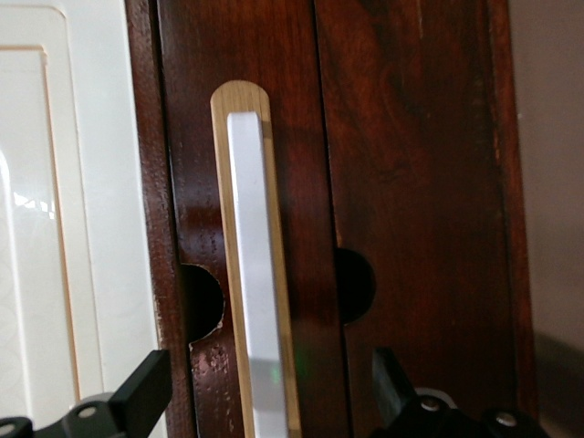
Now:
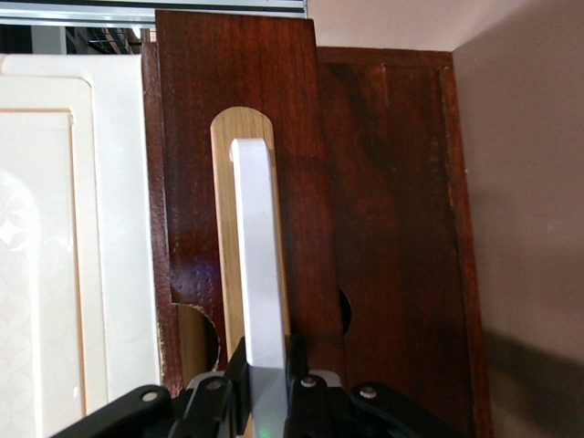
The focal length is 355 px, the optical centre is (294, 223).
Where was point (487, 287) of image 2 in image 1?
[539, 255]
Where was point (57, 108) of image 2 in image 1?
[27, 45]
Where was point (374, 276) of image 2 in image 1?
[403, 241]
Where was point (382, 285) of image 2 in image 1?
[413, 252]
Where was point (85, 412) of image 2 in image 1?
[78, 393]
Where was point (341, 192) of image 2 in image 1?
[365, 143]
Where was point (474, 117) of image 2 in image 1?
[531, 46]
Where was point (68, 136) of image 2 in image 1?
[43, 79]
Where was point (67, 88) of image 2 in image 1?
[36, 19]
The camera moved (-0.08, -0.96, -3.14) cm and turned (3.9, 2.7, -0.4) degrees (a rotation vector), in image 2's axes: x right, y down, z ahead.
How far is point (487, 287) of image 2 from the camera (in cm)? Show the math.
Match in image 1: (539, 255)
Lens distortion: small
Without the rotation = (539, 255) rotated by (-3.9, -2.7, 0.4) degrees = (517, 280)
Disparity in x = 517 - 487 = 30 px
Pixels from centre = 517 - 294 = 223 px
Depth = (focal length · move right - pixels from centre · move ahead) / disparity = (355 · (-0.08) - 223 · (-3.14)) / 30 = (-28.4 - (-700.22)) / 30 = 671.82 / 30 = 22.4 cm
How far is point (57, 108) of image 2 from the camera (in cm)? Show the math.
Match in image 1: (27, 45)
Lens distortion: small
Without the rotation = (27, 45) rotated by (-3.9, -2.7, 0.4) degrees = (10, 67)
Disparity in x = 10 - 57 = -47 px
Pixels from centre = 10 - 294 = -284 px
Depth = (focal length · move right - pixels from centre · move ahead) / disparity = (355 · (-0.08) - (-284) · (-3.14)) / (-47) = (-28.4 - 891.76) / (-47) = -920.16 / (-47) = 19.6 cm
